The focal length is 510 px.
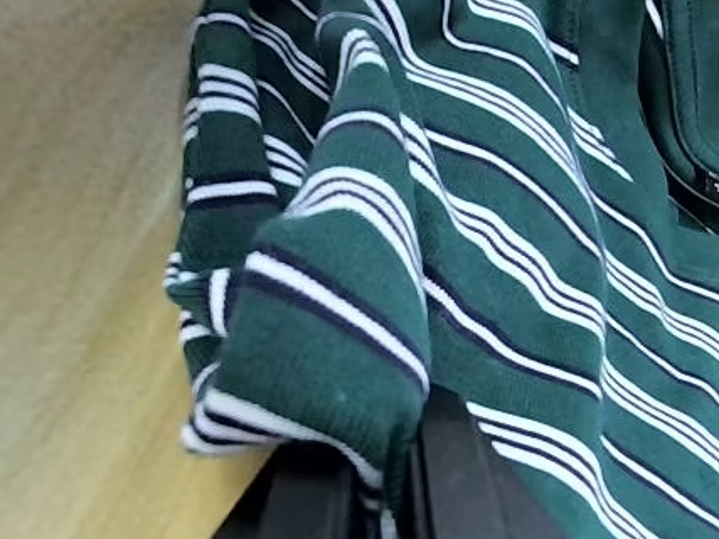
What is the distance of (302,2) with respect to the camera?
14.4 cm

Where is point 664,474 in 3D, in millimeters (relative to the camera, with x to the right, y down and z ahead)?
(85, 57, 130)

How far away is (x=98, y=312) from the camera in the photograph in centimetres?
10.1

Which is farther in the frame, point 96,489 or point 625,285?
point 625,285

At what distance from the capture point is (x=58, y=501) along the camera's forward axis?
3.36 inches

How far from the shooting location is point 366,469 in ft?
0.216

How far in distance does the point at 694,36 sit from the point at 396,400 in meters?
0.222

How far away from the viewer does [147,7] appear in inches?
5.38

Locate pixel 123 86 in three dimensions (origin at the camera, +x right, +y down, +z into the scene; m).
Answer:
(-0.052, -0.040, 0.125)

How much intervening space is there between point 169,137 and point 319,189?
0.157 feet

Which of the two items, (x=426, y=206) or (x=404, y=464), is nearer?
(x=404, y=464)

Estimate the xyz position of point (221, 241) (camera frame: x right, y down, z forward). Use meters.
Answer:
(-0.027, -0.005, 0.106)

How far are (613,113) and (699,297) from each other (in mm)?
72

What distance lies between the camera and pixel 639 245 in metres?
0.167

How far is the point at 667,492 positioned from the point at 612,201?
93 mm

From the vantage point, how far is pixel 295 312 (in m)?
0.069

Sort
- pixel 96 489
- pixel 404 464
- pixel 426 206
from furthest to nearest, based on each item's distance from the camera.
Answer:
1. pixel 426 206
2. pixel 96 489
3. pixel 404 464

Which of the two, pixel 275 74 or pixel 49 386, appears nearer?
pixel 49 386

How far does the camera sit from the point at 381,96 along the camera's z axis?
4.41 inches

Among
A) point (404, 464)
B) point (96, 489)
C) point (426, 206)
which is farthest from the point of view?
point (426, 206)

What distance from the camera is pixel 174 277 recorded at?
0.107 metres

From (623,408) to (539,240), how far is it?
0.055m

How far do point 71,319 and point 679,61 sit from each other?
0.761 ft
